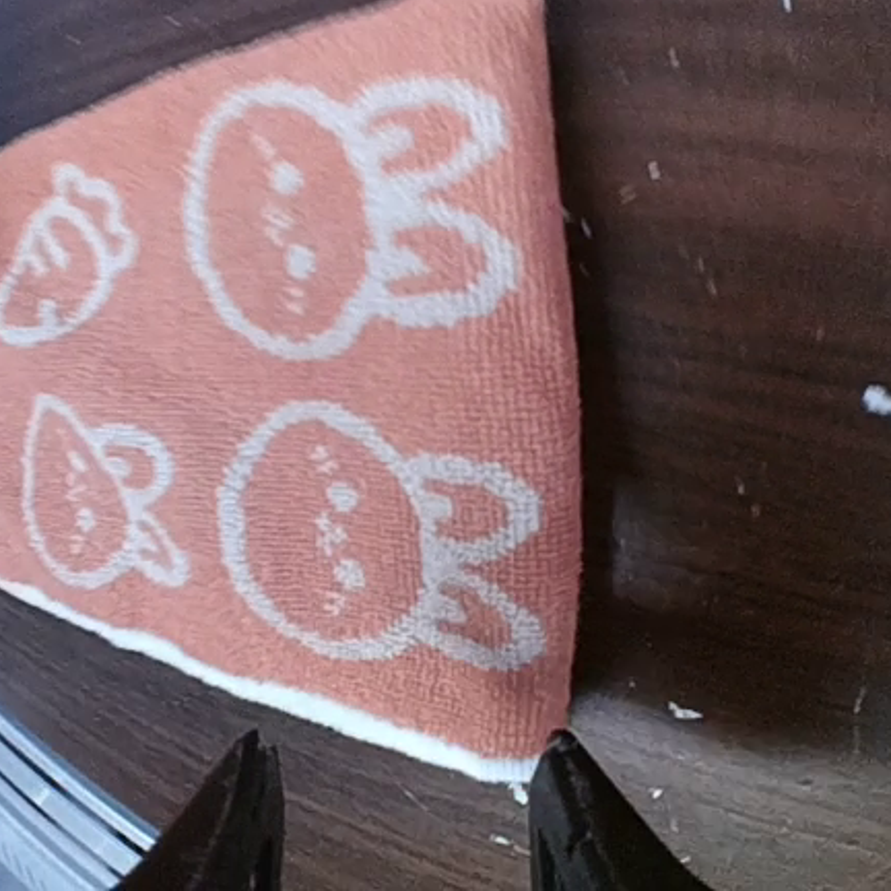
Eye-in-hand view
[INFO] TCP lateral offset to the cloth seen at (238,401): 3 cm to the left.
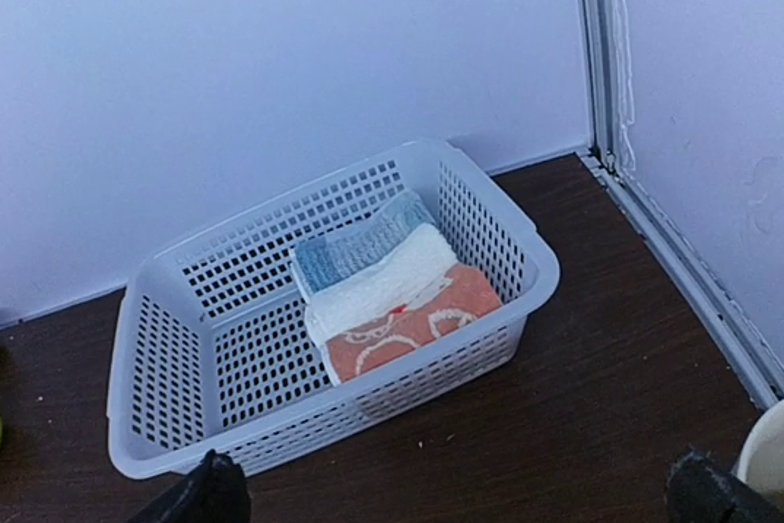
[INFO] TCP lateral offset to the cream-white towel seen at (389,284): 5 cm to the left.
